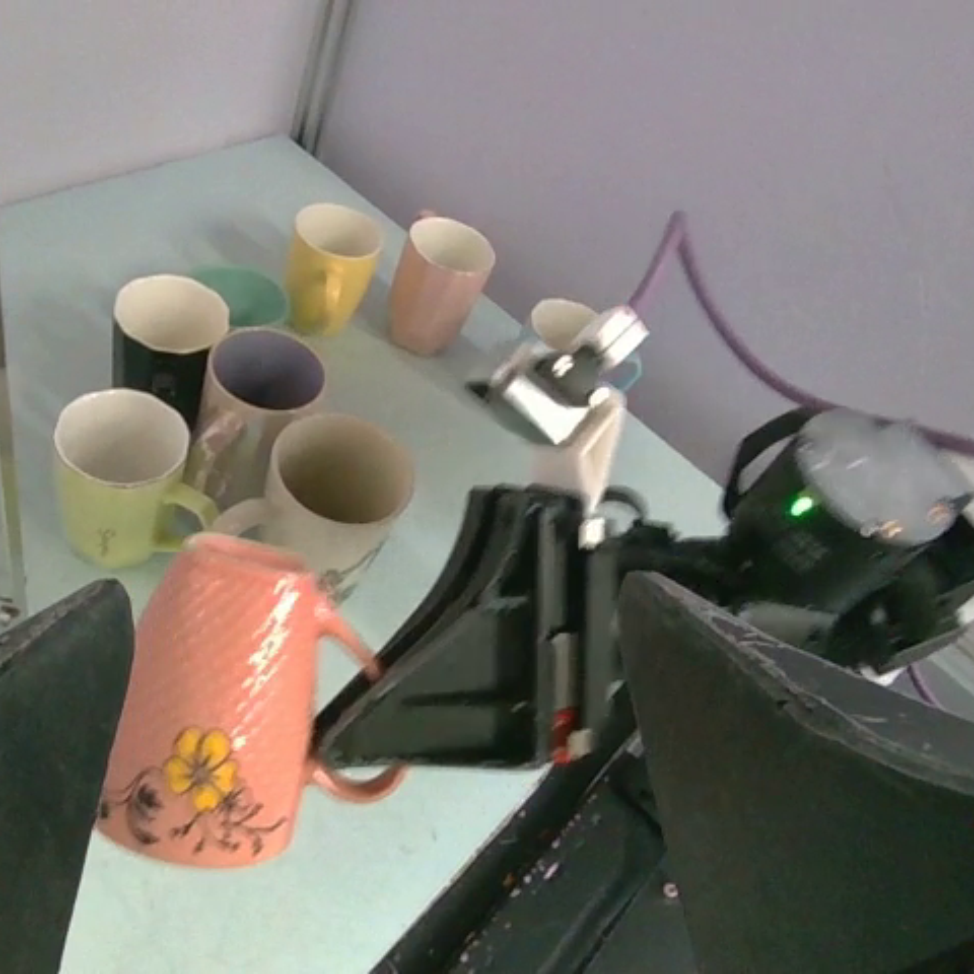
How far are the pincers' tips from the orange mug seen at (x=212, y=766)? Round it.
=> 17 cm.
